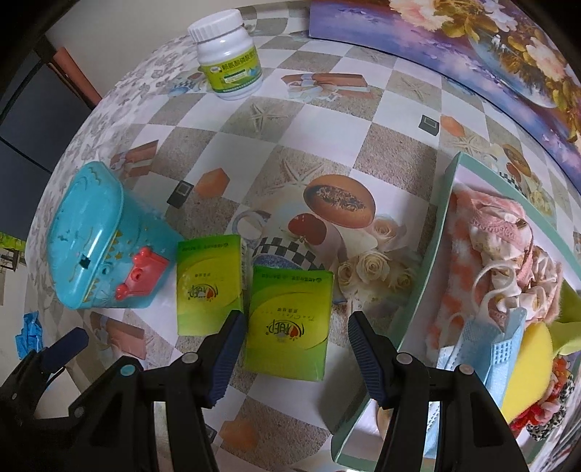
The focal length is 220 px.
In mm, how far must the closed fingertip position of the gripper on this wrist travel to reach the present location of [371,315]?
49

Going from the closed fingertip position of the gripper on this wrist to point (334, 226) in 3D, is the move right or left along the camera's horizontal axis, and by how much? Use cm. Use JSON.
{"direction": "right", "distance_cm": 2.7}

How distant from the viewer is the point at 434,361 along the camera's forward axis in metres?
0.11

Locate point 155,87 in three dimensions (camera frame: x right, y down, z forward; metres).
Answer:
(-0.232, -0.282, 0.237)

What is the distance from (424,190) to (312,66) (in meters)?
0.20

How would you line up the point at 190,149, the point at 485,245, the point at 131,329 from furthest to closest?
1. the point at 190,149
2. the point at 131,329
3. the point at 485,245

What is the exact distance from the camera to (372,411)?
0.384ft

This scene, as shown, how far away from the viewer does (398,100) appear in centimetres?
17.1

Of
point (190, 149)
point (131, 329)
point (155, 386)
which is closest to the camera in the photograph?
point (155, 386)

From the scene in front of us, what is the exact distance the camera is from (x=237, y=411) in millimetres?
129

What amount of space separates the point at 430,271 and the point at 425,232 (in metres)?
0.05

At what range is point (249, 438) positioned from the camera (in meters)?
0.12

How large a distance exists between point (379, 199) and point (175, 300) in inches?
6.76

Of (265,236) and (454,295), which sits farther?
(265,236)

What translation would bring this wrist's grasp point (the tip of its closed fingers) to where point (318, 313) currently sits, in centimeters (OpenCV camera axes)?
(1.2, -0.5, -1.1)

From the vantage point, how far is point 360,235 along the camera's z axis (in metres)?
0.15

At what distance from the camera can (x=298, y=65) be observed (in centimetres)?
20.0

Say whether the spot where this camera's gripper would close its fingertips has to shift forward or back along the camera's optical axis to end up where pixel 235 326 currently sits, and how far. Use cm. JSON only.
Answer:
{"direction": "back", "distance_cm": 2.5}

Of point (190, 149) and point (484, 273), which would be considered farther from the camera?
point (190, 149)

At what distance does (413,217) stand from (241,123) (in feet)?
0.57

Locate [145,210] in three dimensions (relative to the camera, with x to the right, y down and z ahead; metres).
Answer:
(-0.090, -0.028, 0.111)

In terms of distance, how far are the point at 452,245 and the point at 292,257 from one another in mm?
108

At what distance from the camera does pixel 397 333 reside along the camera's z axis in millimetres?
119

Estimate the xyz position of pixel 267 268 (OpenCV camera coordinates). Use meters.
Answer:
(-0.016, 0.008, 0.128)

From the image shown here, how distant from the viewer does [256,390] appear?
132 millimetres

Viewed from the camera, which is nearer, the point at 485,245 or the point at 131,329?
the point at 485,245

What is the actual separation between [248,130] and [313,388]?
21.7 centimetres
